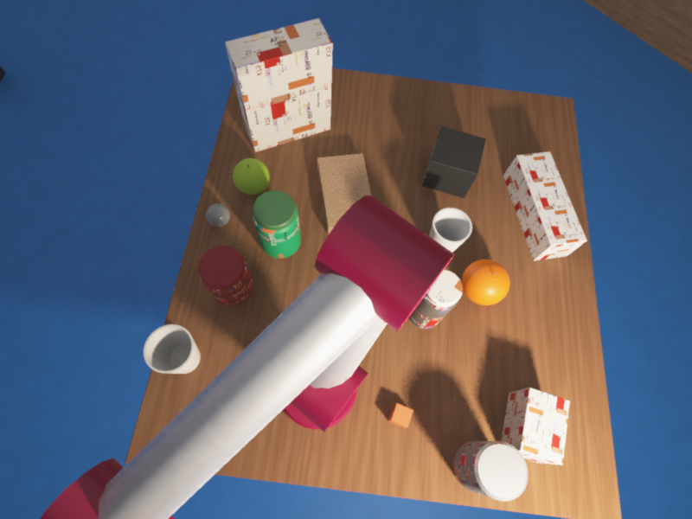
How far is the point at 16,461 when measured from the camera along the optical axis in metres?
1.420

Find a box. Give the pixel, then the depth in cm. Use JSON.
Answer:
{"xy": [543, 207], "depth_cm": 80.5}

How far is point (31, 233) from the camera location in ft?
5.670

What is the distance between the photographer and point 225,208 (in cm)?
81.2

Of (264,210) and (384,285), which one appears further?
(264,210)

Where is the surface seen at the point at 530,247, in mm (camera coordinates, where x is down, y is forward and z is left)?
(-22, 844, -355)

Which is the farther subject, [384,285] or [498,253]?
[498,253]

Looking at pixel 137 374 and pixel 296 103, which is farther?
pixel 137 374

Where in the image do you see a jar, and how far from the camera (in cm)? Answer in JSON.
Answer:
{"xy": [277, 223], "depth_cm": 70.2}

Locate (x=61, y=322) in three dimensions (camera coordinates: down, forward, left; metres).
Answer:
(0.229, 1.600, 1.036)

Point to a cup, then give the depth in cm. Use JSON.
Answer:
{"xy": [171, 350], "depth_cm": 73.4}

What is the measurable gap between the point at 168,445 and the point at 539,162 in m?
0.778

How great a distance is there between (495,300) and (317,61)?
1.681 ft

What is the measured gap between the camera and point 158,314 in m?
1.629

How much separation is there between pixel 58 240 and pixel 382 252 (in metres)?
1.761

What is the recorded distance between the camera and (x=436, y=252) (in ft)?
1.346

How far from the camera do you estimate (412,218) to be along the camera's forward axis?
864 millimetres

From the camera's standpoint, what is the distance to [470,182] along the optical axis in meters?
0.834

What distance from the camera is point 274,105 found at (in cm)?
80.7

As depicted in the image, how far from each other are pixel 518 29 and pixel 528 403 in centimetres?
227.0

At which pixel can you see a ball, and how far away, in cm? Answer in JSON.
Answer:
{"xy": [218, 214], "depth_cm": 80.0}
